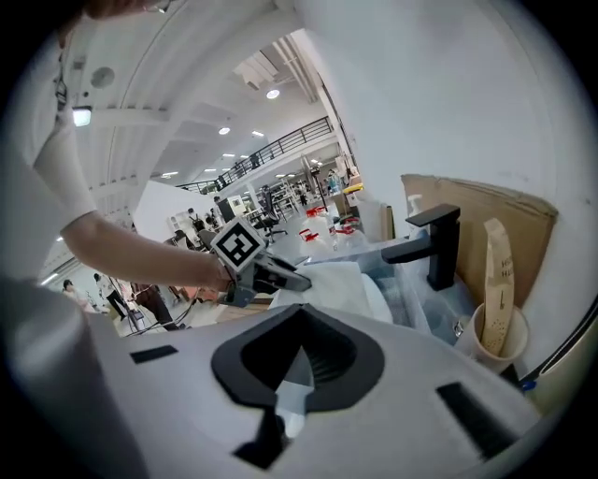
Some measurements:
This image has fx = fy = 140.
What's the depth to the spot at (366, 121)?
75 centimetres
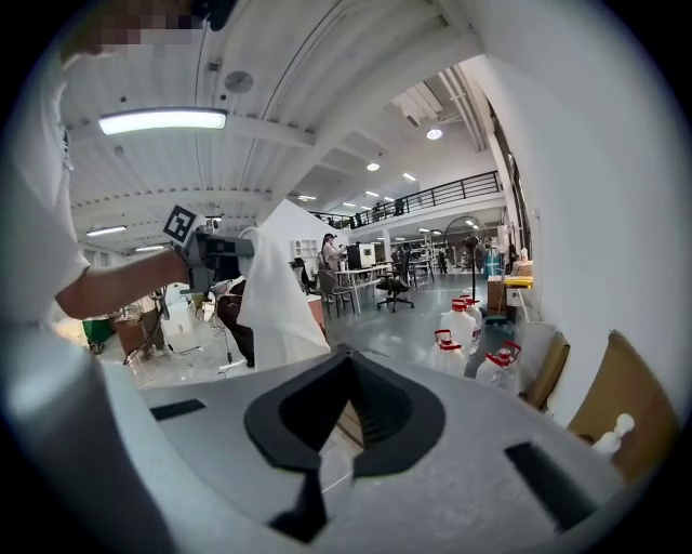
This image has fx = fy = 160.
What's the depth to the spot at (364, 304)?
328 centimetres
